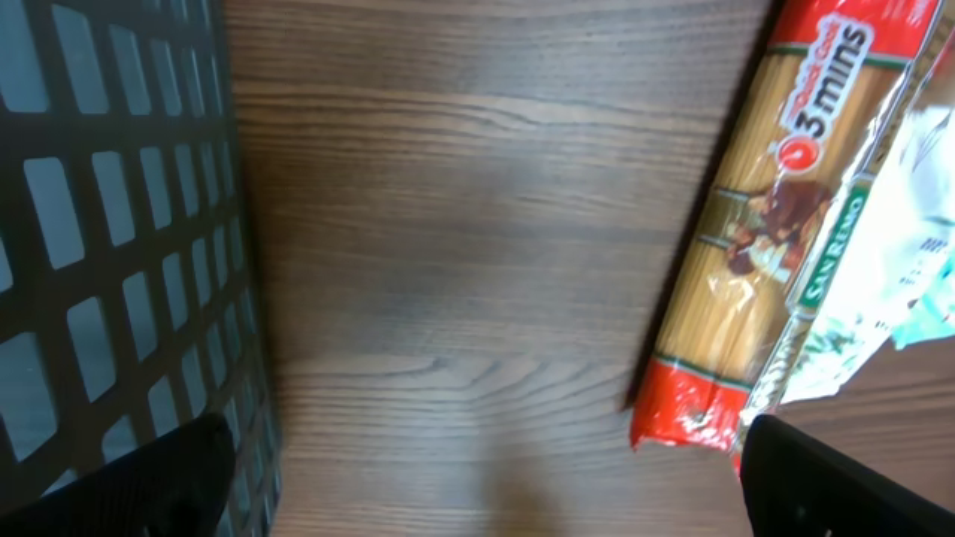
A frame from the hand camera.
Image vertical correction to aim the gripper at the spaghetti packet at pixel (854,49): up
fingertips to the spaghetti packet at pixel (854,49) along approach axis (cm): 18.4
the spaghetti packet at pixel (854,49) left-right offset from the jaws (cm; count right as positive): +18.1
